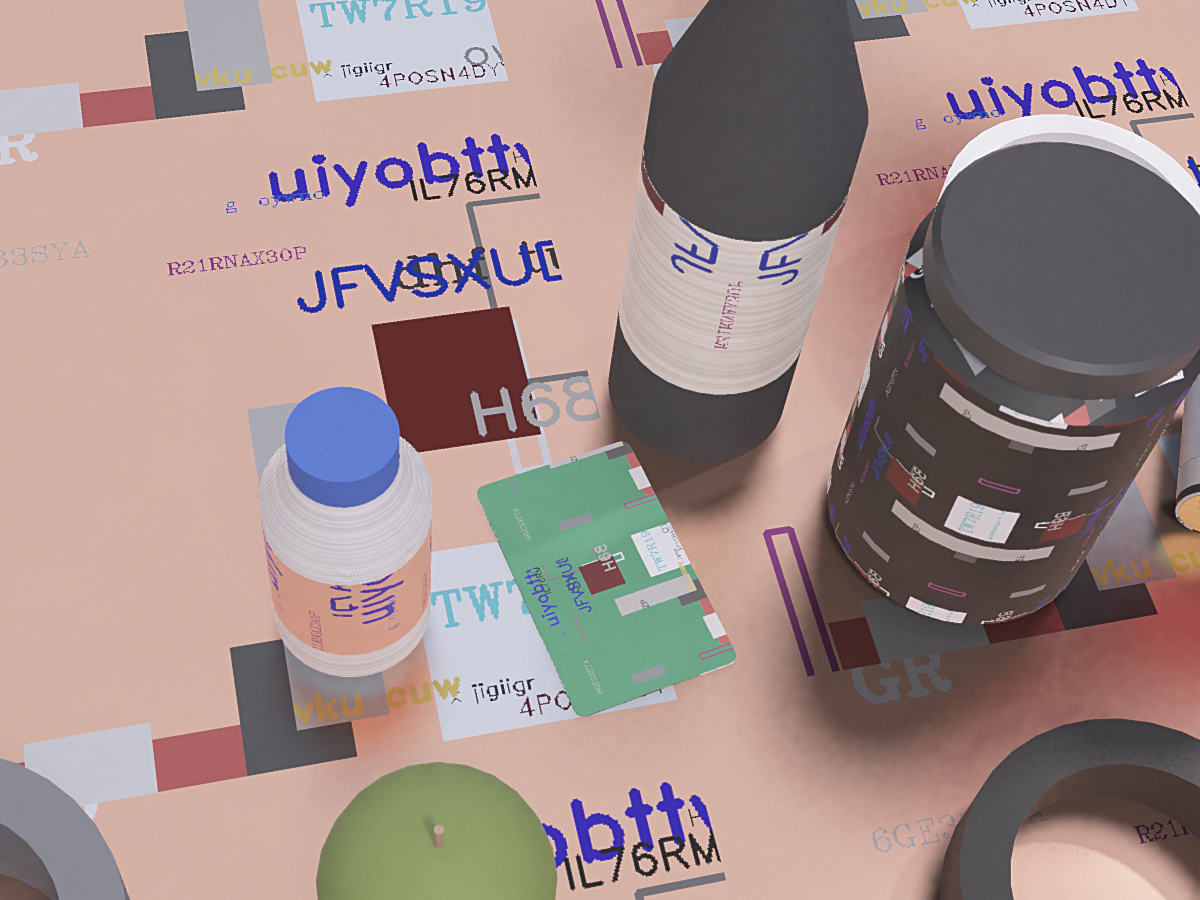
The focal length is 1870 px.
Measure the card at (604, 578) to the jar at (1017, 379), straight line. Best guess: 15.9 cm.
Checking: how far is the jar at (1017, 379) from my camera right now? About 48.2 cm from the camera.
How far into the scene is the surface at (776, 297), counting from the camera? Somewhere near 54.1 cm.
